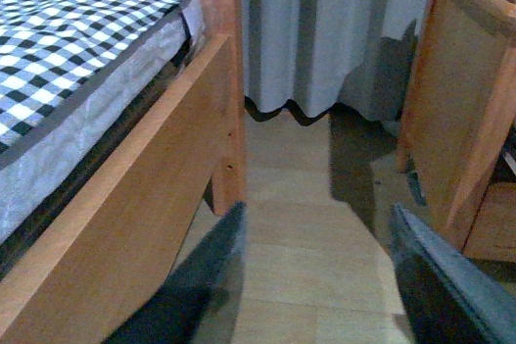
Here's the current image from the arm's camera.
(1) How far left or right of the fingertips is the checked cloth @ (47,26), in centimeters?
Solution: left by 18.8
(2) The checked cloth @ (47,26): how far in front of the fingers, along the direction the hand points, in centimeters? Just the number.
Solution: 22.2
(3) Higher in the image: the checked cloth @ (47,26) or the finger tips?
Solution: the checked cloth @ (47,26)
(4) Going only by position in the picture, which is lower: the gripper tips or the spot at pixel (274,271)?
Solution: the spot at pixel (274,271)
